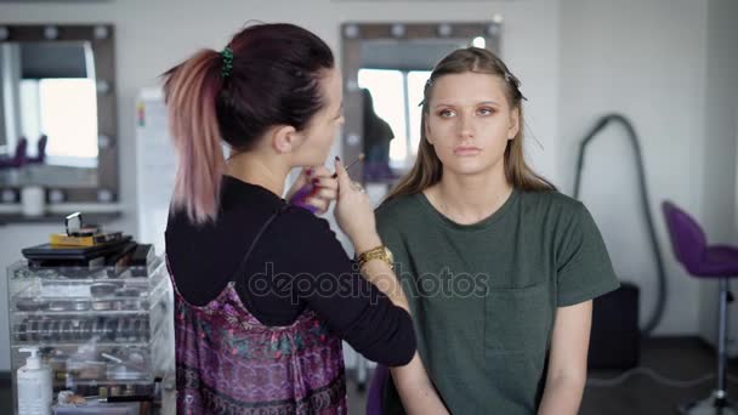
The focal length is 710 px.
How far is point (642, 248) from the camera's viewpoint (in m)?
4.27

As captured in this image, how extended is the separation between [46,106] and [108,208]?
0.60 metres

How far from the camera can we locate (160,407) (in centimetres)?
149

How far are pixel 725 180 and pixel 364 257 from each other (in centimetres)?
346

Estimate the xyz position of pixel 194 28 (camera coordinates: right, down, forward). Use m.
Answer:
(-0.89, -0.91, 3.60)

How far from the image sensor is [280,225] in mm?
1002

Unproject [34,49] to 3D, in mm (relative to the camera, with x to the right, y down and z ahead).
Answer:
(-1692, -801, 3574)

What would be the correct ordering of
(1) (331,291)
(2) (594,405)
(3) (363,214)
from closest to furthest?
(1) (331,291), (3) (363,214), (2) (594,405)

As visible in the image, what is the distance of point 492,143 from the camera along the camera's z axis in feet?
4.55

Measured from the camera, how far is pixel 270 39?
1022 millimetres

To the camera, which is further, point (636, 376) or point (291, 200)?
point (636, 376)

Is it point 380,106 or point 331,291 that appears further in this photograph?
point 380,106

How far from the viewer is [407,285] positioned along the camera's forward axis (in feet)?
4.67

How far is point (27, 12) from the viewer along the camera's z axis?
355 cm

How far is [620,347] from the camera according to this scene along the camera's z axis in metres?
3.87

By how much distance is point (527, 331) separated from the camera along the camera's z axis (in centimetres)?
138

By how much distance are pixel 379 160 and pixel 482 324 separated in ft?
8.01

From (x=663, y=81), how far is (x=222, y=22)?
2.57m

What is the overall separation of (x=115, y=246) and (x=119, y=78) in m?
2.33

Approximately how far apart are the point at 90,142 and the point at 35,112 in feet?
1.00

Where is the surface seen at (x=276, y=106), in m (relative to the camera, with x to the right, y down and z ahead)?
(-0.14, -0.15, 1.04)

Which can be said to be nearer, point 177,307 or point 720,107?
point 177,307

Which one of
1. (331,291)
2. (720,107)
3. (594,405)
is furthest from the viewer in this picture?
(720,107)
